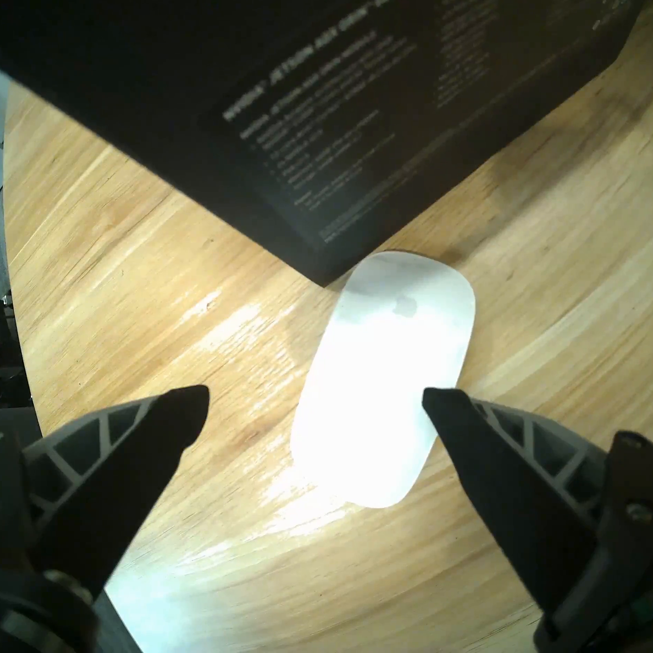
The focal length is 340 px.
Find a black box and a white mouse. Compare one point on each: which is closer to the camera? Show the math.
Black box: pixel (313, 102), depth ~ 6.2 cm
White mouse: pixel (400, 329), depth ~ 13.7 cm
Comparison: 6.2 < 13.7
Answer: black box
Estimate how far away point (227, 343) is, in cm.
17.7
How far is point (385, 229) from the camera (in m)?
0.147
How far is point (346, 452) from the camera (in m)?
0.139
